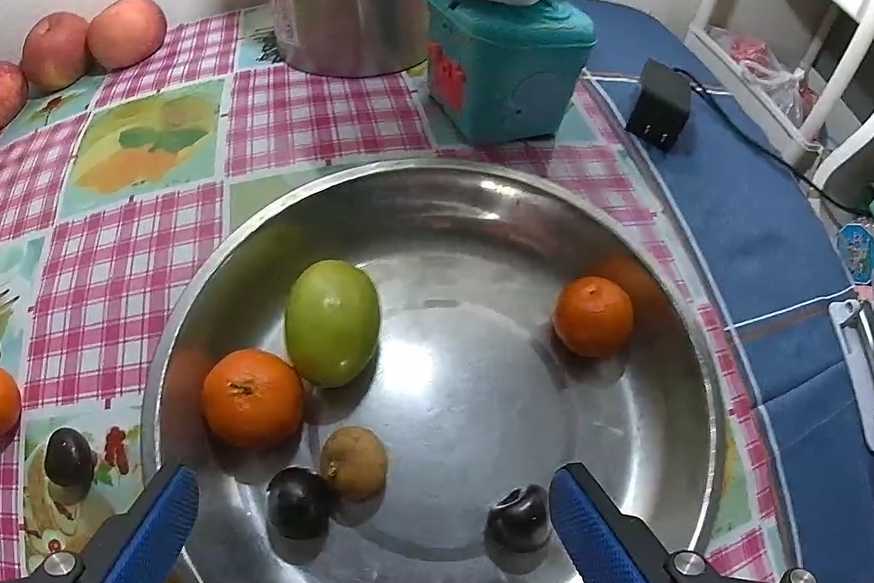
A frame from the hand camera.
**Question:** Between the dark fruit at pixel x=298, y=497 and the image centre, which has the larger pixel x-coordinate, the centre or the object?
A: the centre
B: the object
**Answer:** A

**Question:** If y increases upward from the bottom of the image, is the y of the green fruit at pixel x=332, y=314 minus the y of the dark fruit at pixel x=298, y=497 negative or positive?
A: positive
B: negative
**Answer:** A

